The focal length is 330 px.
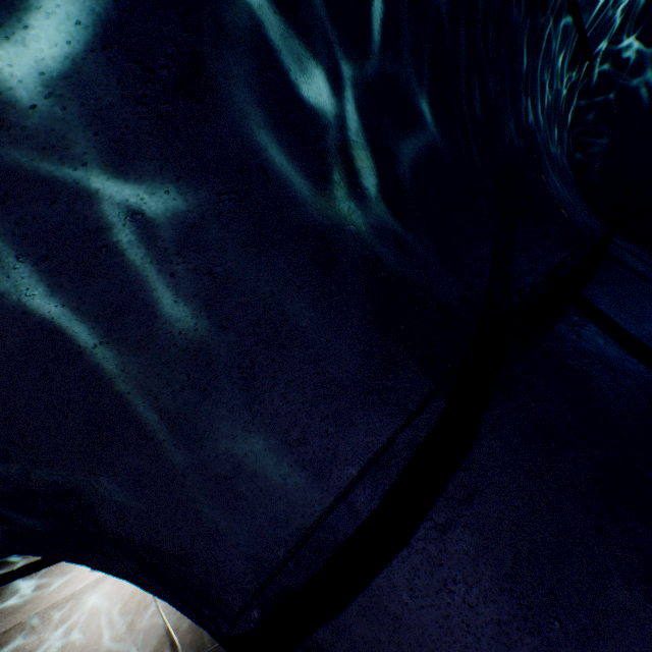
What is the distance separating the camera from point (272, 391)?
107 centimetres

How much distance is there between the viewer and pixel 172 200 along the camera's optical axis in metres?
1.01

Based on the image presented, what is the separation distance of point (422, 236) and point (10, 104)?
1.34 metres

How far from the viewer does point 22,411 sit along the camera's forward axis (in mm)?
1027

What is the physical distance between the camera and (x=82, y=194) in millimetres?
929

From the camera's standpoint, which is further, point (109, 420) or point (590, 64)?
point (590, 64)

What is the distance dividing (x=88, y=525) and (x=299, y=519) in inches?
32.0

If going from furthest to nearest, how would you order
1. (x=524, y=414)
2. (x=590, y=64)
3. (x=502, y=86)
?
(x=590, y=64)
(x=502, y=86)
(x=524, y=414)

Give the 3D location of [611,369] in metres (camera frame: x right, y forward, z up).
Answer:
(1.22, 1.39, -0.18)

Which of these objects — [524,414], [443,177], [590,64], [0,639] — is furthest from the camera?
[590,64]

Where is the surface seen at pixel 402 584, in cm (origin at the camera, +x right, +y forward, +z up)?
(23, 97, -77)

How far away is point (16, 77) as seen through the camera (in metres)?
0.83

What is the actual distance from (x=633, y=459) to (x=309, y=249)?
51.0 inches

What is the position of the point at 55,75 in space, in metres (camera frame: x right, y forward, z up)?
(-0.72, 0.87, 0.66)

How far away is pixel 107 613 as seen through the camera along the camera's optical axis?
407 centimetres

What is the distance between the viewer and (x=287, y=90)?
116 cm

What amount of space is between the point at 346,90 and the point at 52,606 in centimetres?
540

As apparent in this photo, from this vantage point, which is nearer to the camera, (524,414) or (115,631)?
(524,414)

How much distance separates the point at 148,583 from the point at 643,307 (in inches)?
124

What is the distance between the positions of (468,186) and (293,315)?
134 centimetres

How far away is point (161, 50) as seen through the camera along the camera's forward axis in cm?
96

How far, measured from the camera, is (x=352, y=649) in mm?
980
